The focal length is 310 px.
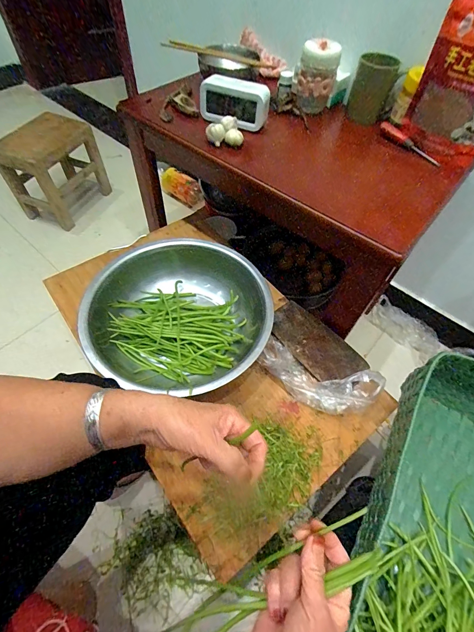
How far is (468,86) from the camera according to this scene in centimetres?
51.0

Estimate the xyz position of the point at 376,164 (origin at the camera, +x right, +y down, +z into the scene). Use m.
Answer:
(0.286, -0.312, 0.647)

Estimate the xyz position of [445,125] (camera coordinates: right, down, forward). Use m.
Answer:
(0.366, -0.335, 0.554)

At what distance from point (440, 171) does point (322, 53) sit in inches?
12.31

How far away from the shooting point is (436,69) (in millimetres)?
518

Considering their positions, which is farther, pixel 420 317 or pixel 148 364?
pixel 420 317

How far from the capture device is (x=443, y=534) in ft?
1.621

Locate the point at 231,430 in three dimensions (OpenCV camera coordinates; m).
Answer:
(-0.005, 0.106, 0.292)

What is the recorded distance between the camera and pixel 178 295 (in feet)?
2.254

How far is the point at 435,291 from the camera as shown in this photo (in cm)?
87.3

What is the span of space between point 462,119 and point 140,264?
2.089 feet

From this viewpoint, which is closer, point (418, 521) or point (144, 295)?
point (418, 521)

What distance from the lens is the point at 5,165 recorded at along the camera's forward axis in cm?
98.8

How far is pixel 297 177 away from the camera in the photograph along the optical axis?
725 mm

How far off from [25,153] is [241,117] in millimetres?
691

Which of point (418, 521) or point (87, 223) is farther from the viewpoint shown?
point (87, 223)

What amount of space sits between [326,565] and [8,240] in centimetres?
139.0

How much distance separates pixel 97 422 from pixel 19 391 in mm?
86

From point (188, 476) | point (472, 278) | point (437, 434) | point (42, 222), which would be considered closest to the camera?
point (188, 476)

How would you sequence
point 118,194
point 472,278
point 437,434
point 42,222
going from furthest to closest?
point 118,194
point 42,222
point 472,278
point 437,434

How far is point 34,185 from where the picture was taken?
1.028m

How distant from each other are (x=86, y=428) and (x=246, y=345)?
355mm

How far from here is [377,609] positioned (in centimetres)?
41.5
